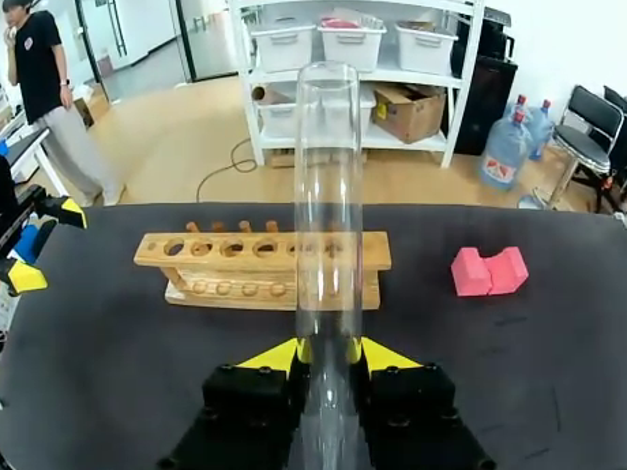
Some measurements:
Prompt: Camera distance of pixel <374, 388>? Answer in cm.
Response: 7.1

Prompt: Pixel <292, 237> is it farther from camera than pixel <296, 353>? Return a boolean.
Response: True

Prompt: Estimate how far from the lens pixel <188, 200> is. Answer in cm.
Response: 159.3

